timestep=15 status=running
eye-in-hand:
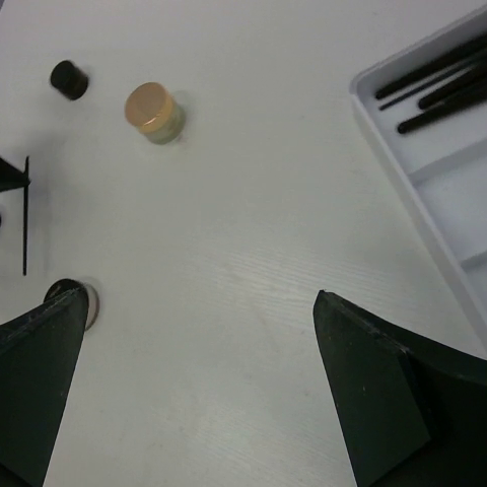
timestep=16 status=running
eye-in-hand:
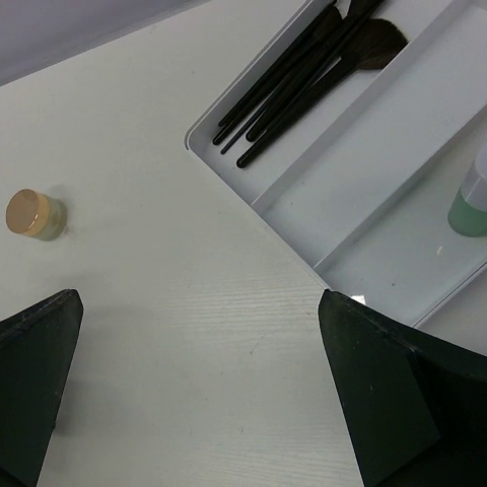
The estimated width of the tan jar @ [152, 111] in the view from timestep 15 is seven centimetres.
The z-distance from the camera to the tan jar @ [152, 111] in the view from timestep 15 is forty-four centimetres.
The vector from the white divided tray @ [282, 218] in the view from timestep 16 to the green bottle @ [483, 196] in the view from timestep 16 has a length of seventeen centimetres.
